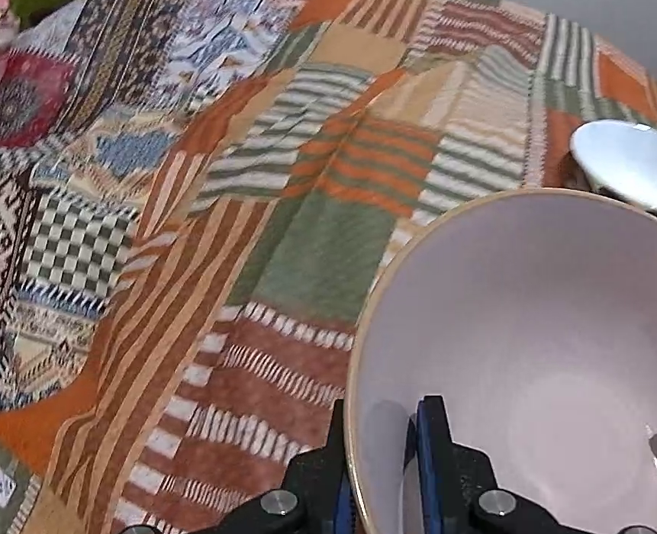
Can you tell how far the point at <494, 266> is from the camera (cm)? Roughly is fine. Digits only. 14
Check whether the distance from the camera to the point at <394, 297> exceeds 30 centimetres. no
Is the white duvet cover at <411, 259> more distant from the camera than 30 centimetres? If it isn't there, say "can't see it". can't see it
